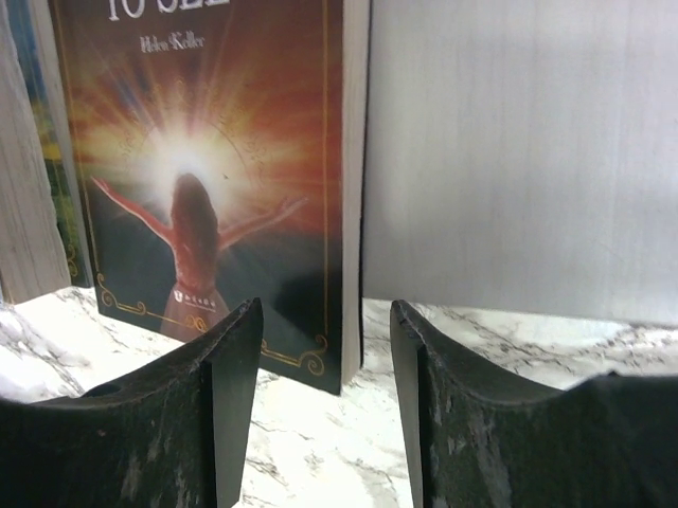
From where the picture was taken, the surface at (155, 198) is about 17.4 centimeters away.
The surface at (157, 53) appears at a camera distance of 15.3 centimeters.
In this image, the depth of the surface at (374, 411) is roughly 24.8 centimeters.
In this image, the depth of the surface at (559, 365) is roughly 19.5 centimeters.
The surface at (661, 88) sits 10.3 centimeters from the camera.
The distance separating the surface at (157, 53) and the surface at (661, 88) is roughly 16.1 centimeters.
